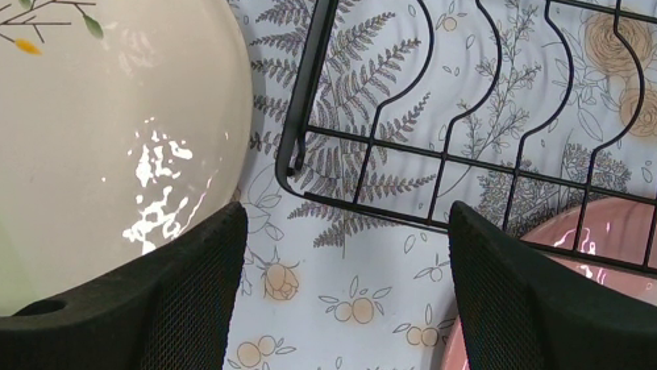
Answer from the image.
Which vertical edge of the picture, left or right, is furthest from the pink plate at column 615, row 229? Answer: left
If a grasp were aimed at the exact centre of this view, on which side of the gripper would the pink plate at column 615, row 229 be, right or left? Answer: right
